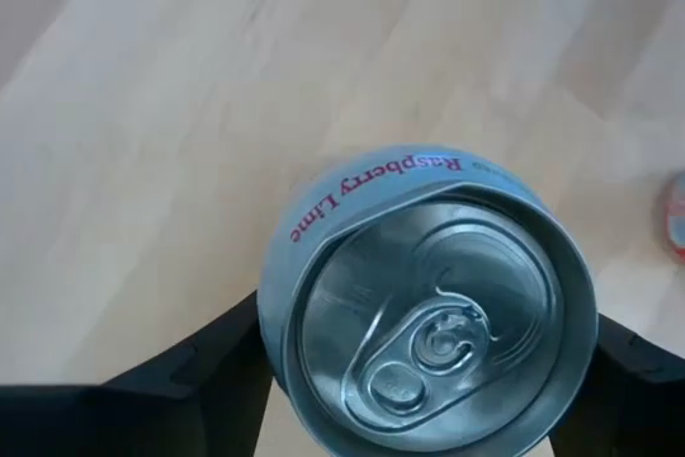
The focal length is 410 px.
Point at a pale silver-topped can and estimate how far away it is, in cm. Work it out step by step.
Position in the image: (429, 306)
Endpoints: (259, 301), (593, 299)
Span in pixels = sqrt((593 - 259)**2 + (301 - 299)**2) = 334 px
Real span ~ 5.8 cm
Distance = focal length * real span / span in pixels = 410 * 5.8 / 334 = 7.1 cm
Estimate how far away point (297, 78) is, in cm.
21.9
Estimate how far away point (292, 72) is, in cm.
21.8
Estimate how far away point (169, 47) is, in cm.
20.7
